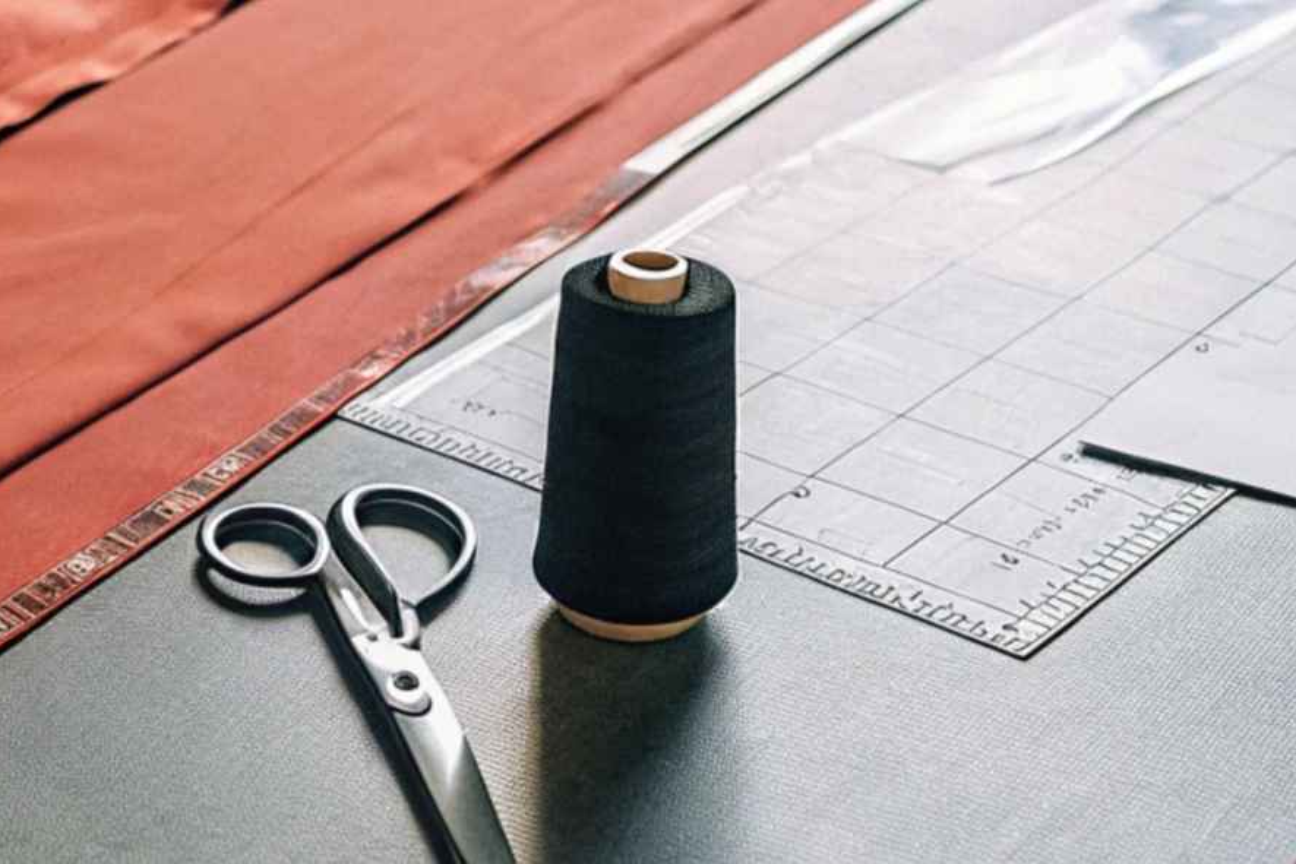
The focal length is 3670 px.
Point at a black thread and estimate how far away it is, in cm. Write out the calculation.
Location: (641, 451)
Edge pixels: (632, 622), (688, 263)
Span in pixels = sqrt((688 - 632)^2 + (622 - 263)^2) = 363 px
Physical span ≈ 11.6 cm
Depth = focal length * physical span / span in pixels = 3670 * 11.6 / 363 = 117.3 cm
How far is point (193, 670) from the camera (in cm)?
123.6
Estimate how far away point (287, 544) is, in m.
1.29
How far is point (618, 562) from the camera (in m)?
1.20
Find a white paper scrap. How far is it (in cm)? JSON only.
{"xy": [1255, 440], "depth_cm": 130.0}
